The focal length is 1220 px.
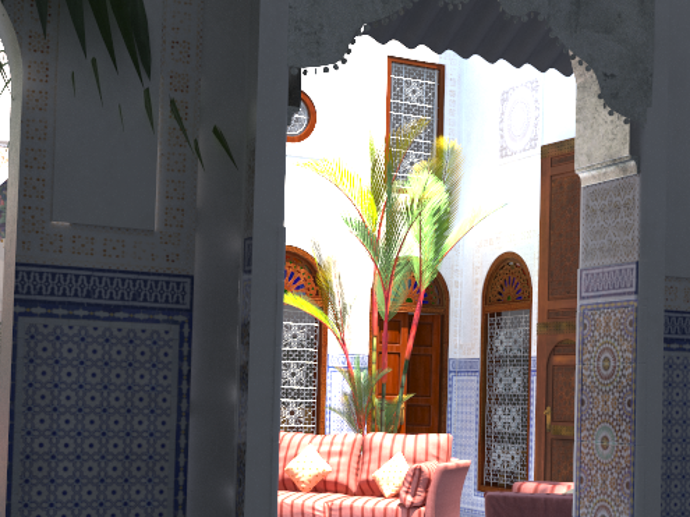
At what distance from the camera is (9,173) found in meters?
2.97

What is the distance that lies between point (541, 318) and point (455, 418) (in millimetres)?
1409

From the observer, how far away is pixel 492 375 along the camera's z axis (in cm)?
850

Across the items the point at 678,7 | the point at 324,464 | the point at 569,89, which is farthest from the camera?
the point at 569,89

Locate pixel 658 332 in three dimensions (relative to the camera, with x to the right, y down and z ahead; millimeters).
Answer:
(890, 210, 3429)

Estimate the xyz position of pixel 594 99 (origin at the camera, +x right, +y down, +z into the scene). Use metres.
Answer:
(0.74, -0.47, 3.63)

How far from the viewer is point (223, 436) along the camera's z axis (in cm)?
317

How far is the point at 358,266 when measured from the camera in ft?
27.9

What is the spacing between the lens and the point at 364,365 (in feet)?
27.8

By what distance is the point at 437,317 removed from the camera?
8800 mm

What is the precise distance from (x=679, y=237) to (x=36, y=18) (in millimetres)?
2040

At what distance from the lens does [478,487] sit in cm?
839

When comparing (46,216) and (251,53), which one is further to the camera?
(251,53)

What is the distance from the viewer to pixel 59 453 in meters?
2.97

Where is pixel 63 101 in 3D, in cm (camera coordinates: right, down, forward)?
(-69, -38, 305)

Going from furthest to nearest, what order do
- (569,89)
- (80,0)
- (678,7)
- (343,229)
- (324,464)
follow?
(343,229), (569,89), (324,464), (678,7), (80,0)

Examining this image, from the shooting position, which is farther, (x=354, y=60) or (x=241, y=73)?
(x=354, y=60)

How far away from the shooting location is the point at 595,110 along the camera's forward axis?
3.62 m

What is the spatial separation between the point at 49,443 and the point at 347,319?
18.2ft

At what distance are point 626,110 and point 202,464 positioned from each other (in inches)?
60.2

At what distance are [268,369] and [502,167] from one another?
226 inches

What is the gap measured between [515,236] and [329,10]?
17.4 feet

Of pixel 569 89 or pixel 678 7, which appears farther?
pixel 569 89
